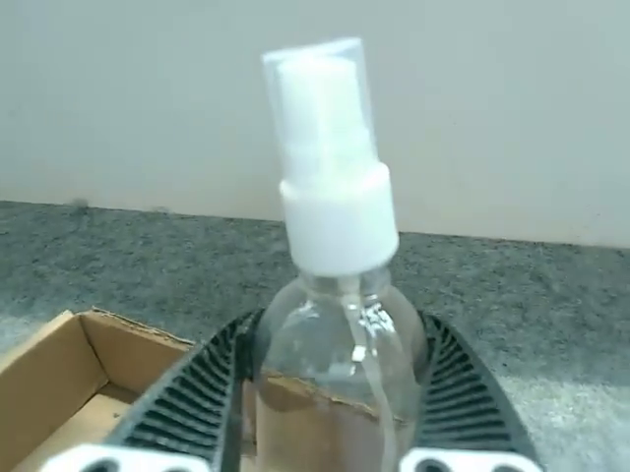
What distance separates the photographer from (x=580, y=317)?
22.7 cm

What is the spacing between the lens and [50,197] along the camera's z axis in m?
0.33

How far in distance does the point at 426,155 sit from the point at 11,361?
0.22 meters

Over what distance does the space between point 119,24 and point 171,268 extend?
144mm

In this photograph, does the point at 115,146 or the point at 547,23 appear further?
the point at 115,146

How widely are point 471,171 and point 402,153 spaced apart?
1.66 inches

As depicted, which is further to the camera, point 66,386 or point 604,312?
point 604,312

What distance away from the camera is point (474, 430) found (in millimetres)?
83

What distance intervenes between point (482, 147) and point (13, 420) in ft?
0.83

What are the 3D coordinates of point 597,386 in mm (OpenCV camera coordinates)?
(118, 65, 193)

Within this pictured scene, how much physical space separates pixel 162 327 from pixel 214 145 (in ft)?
0.40

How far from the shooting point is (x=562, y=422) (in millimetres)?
179

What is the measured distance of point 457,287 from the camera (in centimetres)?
24.7

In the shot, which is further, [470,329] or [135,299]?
[135,299]

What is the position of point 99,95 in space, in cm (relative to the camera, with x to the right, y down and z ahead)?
(-14.3, -8.9, 28.1)

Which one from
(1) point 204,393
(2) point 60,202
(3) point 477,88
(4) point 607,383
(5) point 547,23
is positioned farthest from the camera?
(2) point 60,202

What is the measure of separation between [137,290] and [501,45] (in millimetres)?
235

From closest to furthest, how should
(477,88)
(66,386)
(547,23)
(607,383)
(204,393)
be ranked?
(204,393) < (66,386) < (607,383) < (547,23) < (477,88)

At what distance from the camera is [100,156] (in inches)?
11.97

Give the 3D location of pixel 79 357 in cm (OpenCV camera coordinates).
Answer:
(-9.7, 4.8, 17.5)

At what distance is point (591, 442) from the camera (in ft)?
0.56

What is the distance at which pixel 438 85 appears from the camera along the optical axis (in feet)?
0.80

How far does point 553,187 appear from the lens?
0.26 meters
